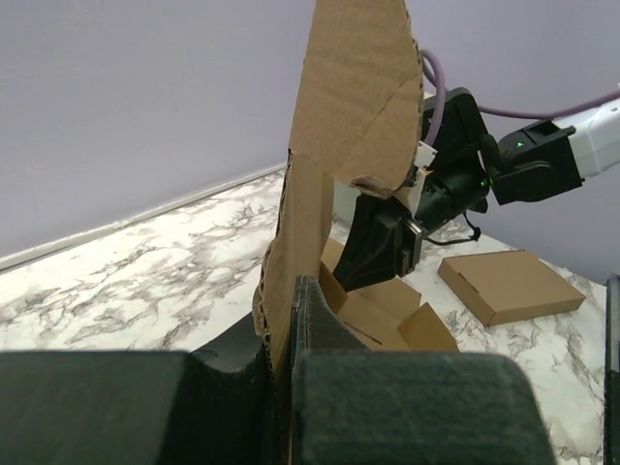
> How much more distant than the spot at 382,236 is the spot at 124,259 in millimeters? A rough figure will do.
195 mm
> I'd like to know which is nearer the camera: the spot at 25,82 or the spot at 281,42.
the spot at 25,82
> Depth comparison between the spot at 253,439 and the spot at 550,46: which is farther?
the spot at 550,46
